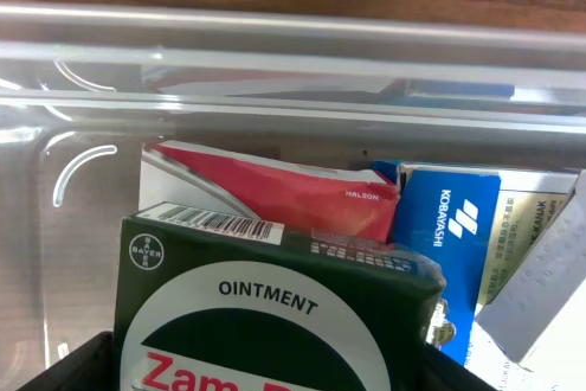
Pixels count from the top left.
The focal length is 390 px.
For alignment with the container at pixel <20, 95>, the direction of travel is left.
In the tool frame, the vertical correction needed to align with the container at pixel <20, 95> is 5.1 cm up.
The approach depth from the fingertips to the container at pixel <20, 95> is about 6.6 cm.
